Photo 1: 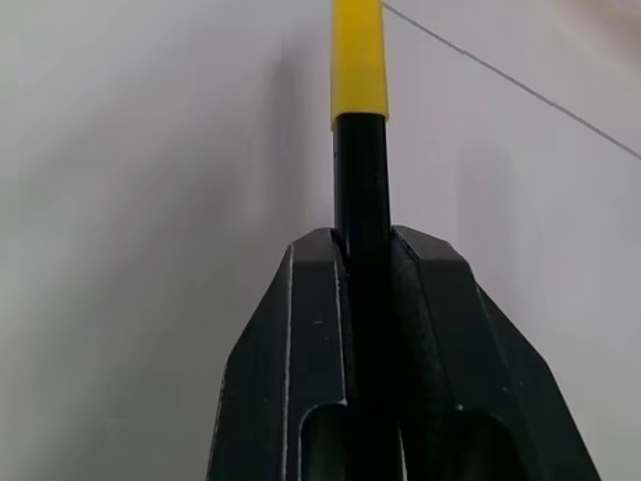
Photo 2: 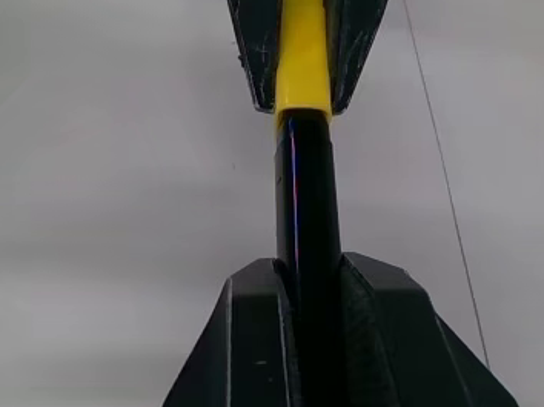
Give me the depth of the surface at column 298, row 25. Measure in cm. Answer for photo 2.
~11.4cm.

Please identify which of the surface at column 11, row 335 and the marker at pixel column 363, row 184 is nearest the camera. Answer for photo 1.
The marker at pixel column 363, row 184.

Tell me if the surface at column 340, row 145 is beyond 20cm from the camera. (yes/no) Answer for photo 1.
No.

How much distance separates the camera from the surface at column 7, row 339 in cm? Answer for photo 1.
~11.2cm.

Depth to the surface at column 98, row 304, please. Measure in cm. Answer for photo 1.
~11.9cm.

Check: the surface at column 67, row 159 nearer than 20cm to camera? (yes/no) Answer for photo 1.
Yes.

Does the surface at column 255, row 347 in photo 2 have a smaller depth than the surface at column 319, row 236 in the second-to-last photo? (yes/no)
Yes.

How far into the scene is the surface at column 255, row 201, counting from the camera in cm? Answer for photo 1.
~14.1cm.

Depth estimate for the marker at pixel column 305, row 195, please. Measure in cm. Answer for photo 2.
~9.8cm.

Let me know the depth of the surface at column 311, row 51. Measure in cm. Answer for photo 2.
~11.3cm.

